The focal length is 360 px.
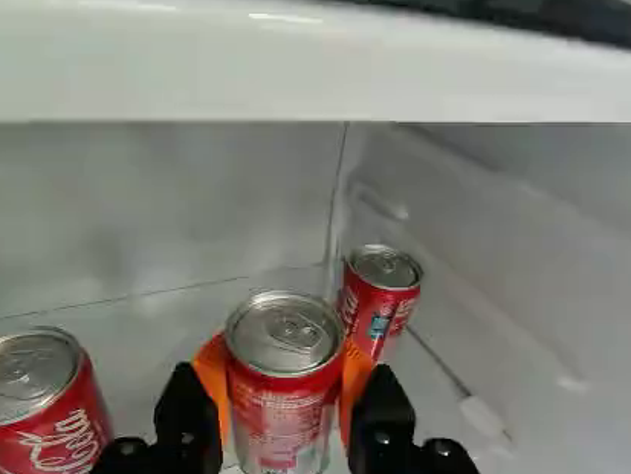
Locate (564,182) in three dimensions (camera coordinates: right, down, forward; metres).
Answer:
(0.145, -0.030, 0.227)

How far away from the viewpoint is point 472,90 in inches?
3.07

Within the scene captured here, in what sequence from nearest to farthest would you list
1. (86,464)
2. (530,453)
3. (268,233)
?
1. (86,464)
2. (530,453)
3. (268,233)

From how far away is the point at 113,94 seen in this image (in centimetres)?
5.1

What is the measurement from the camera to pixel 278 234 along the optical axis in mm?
405

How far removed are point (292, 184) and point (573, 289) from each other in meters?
0.255

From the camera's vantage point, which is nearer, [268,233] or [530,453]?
[530,453]

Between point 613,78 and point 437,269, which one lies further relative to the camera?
point 437,269

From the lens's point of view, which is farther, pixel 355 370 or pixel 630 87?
pixel 355 370

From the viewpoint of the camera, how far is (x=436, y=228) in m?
0.313

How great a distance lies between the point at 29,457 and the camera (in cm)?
13.0

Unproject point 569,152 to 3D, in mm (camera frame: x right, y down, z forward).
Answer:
(143, -46, 224)

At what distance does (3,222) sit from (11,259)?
0.033 metres

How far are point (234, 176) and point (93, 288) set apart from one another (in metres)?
0.172

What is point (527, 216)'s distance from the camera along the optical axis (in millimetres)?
247

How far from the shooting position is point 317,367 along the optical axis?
0.145 metres

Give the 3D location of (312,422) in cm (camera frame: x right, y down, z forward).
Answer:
(-0.1, 8.5, 15.5)

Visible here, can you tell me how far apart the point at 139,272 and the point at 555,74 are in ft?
1.150

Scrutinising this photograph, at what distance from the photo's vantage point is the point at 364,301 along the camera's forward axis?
0.829ft

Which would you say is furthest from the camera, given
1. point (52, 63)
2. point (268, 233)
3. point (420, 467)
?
point (268, 233)

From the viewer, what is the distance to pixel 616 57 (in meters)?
0.093

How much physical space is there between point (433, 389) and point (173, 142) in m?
0.311

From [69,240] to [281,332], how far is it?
0.250m
